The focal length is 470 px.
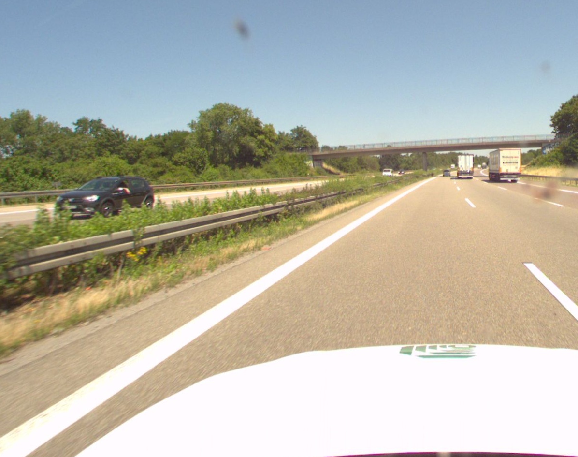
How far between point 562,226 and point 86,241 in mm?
10132

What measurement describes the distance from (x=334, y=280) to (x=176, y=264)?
293 cm

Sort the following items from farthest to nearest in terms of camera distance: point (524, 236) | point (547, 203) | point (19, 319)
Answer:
point (547, 203) > point (524, 236) > point (19, 319)

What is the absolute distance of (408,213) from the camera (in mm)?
16412

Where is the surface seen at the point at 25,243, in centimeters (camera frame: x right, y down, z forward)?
(-289, 11, 671)

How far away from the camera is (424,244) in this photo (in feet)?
30.4

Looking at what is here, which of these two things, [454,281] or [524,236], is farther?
[524,236]

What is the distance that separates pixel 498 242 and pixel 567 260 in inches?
84.6

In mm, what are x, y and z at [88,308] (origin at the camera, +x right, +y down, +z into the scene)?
(-2113, 836, 6388)

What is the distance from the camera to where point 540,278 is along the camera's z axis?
593 centimetres

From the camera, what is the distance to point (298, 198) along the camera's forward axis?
54.7 feet

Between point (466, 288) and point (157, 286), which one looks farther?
point (157, 286)

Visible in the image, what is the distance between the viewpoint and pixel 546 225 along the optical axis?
1142 centimetres

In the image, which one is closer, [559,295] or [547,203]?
[559,295]

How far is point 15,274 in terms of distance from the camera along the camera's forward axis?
6.60 metres

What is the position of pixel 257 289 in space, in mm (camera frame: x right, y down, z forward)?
(-315, 759, 6600)

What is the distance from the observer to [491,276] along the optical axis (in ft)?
20.5

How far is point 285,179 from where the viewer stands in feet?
232

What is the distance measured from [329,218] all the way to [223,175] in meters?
46.2

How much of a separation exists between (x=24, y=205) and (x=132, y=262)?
4918mm

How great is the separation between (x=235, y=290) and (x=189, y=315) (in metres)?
1.06

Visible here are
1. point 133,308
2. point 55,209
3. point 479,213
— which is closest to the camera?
point 133,308

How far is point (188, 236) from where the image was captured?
10.1m
